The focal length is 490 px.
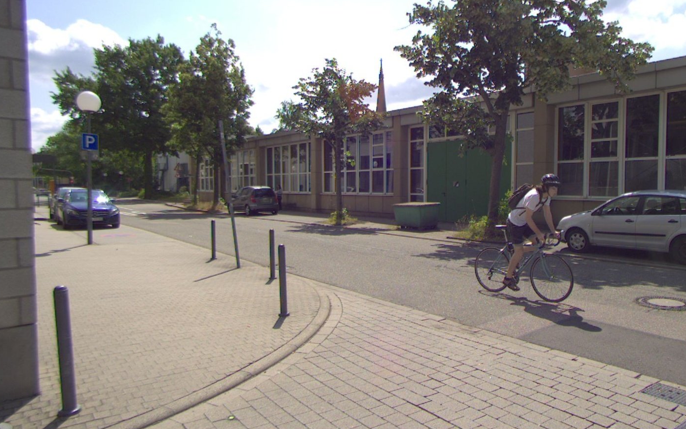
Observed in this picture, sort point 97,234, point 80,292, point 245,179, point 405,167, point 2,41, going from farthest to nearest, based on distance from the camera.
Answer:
point 245,179 > point 405,167 > point 97,234 > point 80,292 > point 2,41

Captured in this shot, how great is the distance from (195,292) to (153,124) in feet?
175

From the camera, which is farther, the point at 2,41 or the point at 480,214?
the point at 480,214

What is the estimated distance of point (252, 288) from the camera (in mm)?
7263

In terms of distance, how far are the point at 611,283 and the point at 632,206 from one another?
3668mm

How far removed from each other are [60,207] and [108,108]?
42128mm

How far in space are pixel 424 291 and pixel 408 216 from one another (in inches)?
415

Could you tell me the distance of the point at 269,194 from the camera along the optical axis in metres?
28.1

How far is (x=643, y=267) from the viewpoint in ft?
29.3

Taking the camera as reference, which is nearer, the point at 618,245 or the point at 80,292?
the point at 80,292

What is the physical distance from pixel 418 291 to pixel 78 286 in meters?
4.97

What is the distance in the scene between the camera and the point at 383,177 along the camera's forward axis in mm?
24201

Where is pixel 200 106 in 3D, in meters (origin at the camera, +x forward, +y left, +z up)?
(32.29, 9.08, 6.65)

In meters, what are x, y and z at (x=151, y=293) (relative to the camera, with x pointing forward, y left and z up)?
(7.04, 2.63, -1.05)

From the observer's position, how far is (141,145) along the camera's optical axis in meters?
57.3

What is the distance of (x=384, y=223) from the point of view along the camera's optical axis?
18.8 metres

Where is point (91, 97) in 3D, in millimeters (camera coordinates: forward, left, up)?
(56821, 27558, 12402)

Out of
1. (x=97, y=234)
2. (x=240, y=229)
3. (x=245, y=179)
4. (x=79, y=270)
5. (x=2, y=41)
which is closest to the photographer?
(x=2, y=41)

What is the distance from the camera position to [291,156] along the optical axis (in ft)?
107

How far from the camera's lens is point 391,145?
22.7 m

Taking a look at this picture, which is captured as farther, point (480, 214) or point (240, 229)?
point (240, 229)

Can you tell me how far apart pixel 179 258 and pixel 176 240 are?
13.1 feet

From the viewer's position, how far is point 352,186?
28.2m
